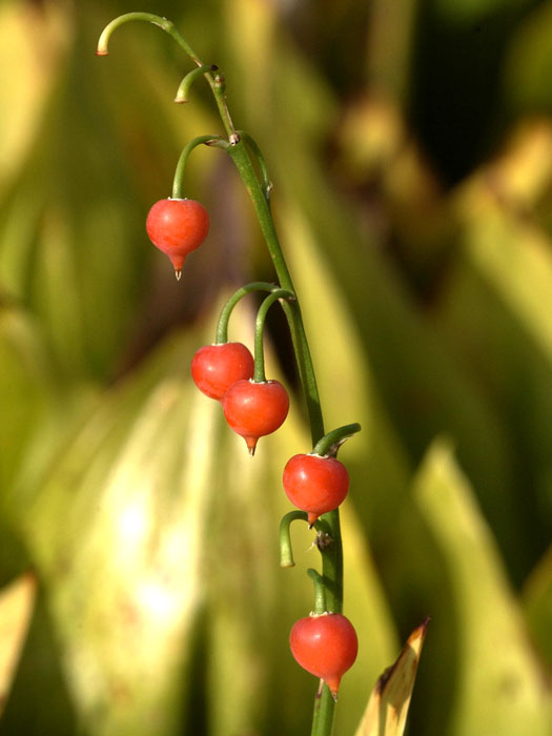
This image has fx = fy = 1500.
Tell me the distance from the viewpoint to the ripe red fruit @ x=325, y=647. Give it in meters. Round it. 0.19 m
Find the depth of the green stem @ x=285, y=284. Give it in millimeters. 189 mm
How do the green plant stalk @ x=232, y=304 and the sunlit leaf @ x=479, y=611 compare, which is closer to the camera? The green plant stalk
